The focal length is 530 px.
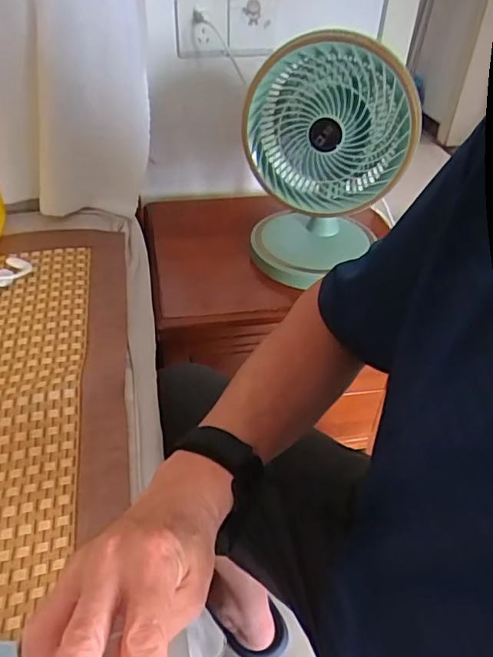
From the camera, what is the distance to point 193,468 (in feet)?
1.271

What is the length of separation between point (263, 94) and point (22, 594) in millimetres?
599

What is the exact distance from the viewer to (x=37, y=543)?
424 mm

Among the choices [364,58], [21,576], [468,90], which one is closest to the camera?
[21,576]

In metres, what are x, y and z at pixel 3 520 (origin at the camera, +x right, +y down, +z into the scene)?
(-0.200, 0.158, 0.435)

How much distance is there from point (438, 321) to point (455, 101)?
2.529 m

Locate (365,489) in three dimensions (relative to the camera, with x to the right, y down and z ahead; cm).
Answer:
(8.5, 11.5, 37.8)

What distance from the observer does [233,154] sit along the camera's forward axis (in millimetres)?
1048

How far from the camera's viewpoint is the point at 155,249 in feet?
2.920

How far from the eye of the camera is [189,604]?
0.314 meters

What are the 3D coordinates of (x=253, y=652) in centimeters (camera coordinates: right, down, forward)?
(1.1, 52.8, 86.2)

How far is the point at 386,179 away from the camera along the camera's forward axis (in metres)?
0.695

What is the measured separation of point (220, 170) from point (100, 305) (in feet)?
1.759

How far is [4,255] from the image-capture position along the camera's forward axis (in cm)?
68.6

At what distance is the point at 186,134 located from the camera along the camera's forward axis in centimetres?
95.3

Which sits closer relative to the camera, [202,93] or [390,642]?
[390,642]

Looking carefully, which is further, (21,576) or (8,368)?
(8,368)

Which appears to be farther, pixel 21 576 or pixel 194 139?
pixel 194 139

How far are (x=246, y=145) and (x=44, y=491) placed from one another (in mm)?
490

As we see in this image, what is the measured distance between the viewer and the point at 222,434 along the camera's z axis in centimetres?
40.9

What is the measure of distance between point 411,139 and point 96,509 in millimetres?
548

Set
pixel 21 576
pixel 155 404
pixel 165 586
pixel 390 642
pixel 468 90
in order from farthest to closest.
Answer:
pixel 468 90 > pixel 155 404 > pixel 21 576 > pixel 390 642 > pixel 165 586

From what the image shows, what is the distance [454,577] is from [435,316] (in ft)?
0.476
